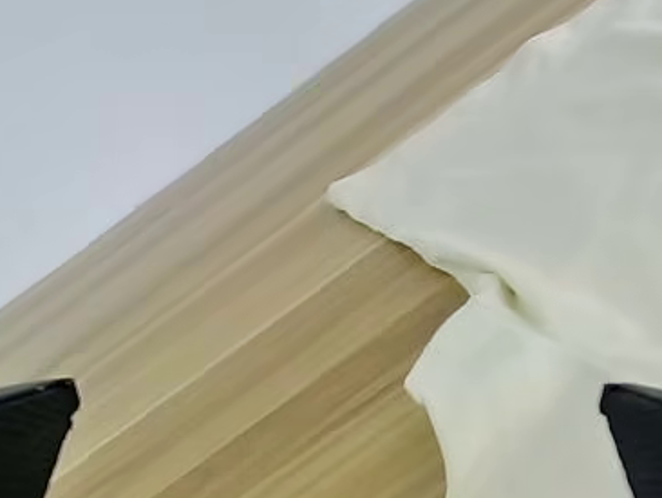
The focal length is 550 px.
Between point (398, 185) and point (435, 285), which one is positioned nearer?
point (435, 285)

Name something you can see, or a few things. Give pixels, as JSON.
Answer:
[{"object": "sleeve", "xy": [520, 460]}]

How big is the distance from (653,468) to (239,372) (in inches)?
9.10

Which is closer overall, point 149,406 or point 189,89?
point 149,406

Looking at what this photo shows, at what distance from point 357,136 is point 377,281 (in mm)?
198

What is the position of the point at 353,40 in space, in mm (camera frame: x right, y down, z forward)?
(24, -223, 637)

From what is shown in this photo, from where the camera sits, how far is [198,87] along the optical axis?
61.1 centimetres

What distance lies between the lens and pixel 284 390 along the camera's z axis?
25.7 cm

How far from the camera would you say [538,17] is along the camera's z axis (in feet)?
1.45

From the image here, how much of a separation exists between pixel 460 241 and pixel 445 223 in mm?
25

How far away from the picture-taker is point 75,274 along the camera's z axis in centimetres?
57.9

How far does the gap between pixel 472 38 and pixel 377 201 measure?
21.3 cm

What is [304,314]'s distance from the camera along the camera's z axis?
11.76 inches

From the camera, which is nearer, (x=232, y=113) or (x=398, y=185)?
(x=398, y=185)

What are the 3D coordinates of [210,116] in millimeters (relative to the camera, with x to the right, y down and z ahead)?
(-131, -141, 625)

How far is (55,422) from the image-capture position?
0.285ft

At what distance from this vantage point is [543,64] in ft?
1.17

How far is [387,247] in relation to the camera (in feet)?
1.03
